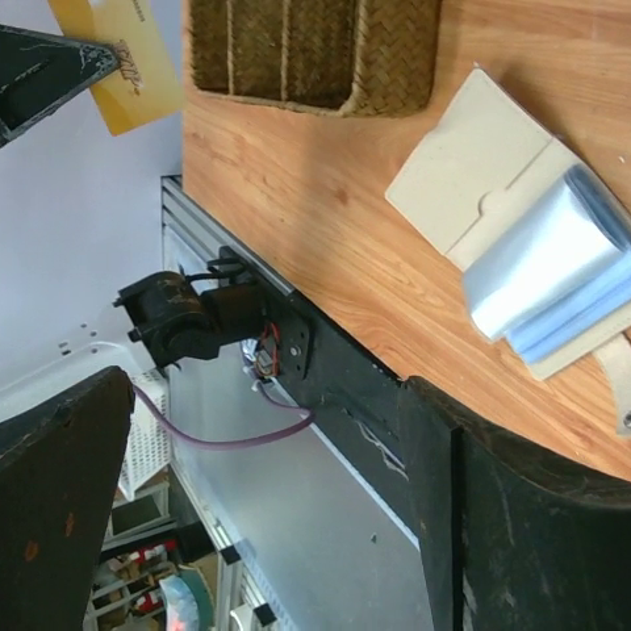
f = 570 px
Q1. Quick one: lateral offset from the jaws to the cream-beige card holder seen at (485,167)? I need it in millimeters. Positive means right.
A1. 123

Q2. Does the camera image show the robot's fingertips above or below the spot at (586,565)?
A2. above

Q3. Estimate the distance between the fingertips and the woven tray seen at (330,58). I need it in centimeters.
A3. 33.4

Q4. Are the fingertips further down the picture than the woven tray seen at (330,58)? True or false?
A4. true

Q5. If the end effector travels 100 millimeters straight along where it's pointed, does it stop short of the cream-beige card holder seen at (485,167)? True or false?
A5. true

